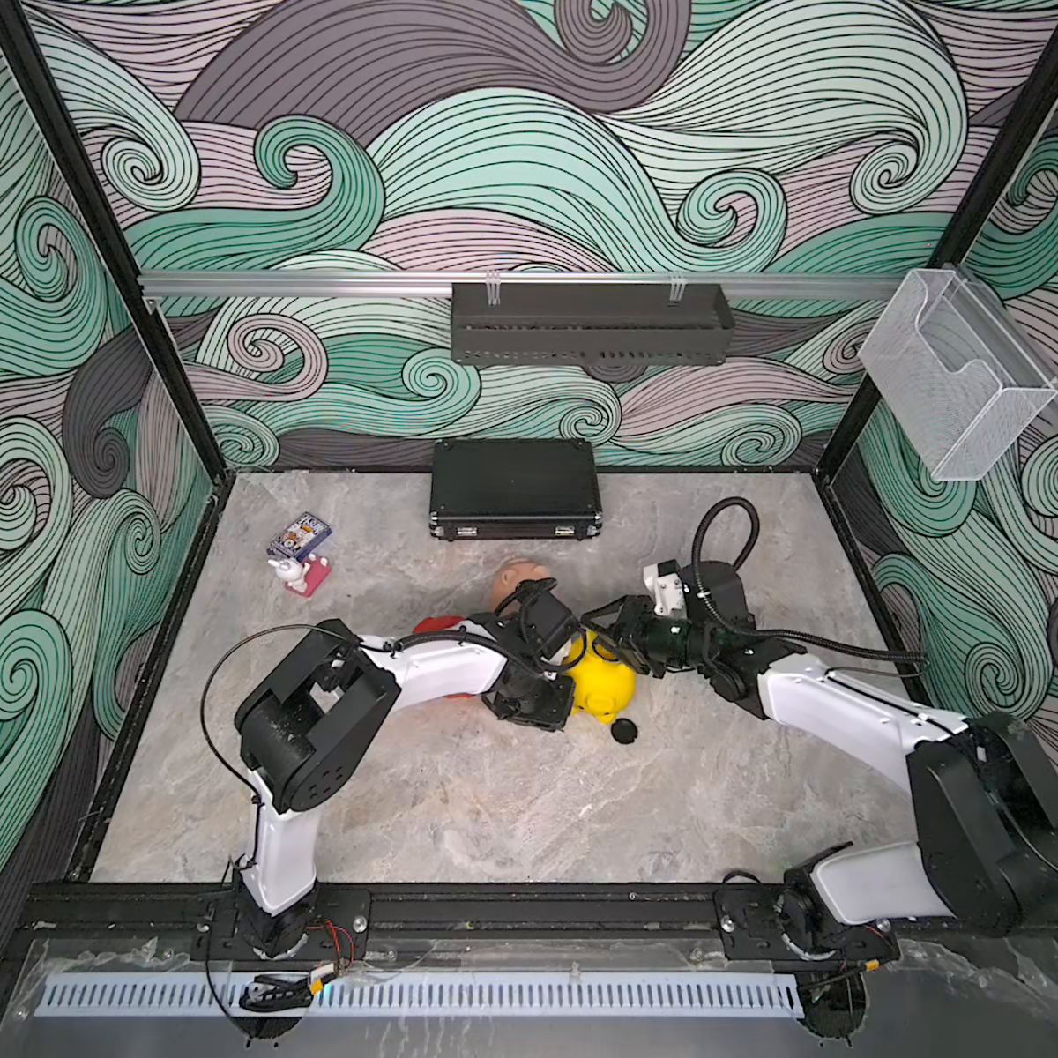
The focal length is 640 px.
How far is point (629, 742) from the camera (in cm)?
89.3
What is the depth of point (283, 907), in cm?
62.7
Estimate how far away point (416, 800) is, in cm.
84.5
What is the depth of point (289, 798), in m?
0.483
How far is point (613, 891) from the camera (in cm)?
78.3
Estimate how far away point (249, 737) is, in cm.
51.1
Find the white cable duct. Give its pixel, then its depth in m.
(342, 995), 0.710 m
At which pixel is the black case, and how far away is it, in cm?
(495, 488), 116.4 cm
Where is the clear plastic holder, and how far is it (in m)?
(946, 372), 0.817 m
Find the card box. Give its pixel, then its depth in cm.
(307, 531), 112.2 cm
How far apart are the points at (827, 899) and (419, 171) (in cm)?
97.7
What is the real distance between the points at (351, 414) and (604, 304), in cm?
52.5
